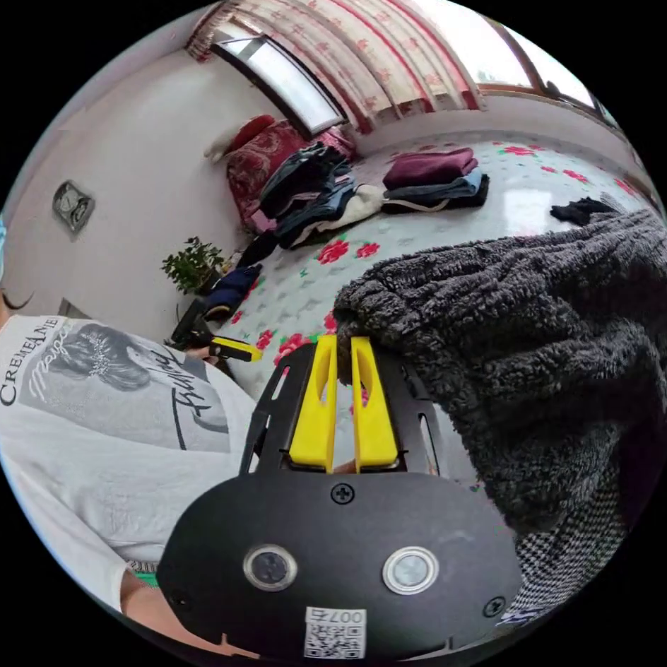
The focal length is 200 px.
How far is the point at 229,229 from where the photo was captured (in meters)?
1.40

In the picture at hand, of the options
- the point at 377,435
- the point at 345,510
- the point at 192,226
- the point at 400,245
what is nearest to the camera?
the point at 345,510

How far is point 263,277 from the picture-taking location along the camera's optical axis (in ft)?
3.20

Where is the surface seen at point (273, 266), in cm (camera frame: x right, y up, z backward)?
(-30.9, 34.5, -97.0)

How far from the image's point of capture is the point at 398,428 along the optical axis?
2.55 inches

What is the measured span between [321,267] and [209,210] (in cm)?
130.2

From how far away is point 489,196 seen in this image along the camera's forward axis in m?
0.46

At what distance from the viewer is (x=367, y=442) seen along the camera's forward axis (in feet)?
0.20

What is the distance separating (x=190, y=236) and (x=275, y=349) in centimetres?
132.3

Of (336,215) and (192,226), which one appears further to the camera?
(192,226)

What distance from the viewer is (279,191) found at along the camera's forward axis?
69.7 centimetres

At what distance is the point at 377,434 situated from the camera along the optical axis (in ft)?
0.21

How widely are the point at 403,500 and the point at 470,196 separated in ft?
2.47

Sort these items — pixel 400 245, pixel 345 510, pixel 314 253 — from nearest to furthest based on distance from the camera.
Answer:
1. pixel 345 510
2. pixel 400 245
3. pixel 314 253

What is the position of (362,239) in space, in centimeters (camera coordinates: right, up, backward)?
(10.6, 34.3, -67.5)

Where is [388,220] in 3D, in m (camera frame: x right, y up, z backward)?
(0.205, 0.423, -0.657)

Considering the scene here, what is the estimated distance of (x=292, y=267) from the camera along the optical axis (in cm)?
84.9

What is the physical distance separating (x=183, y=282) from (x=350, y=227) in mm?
1019

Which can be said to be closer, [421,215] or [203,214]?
[421,215]

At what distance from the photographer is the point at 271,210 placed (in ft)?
2.60

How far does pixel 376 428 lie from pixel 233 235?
5.950 feet

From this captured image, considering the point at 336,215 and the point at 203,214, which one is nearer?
the point at 336,215

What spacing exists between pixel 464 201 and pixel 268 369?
83.4 centimetres
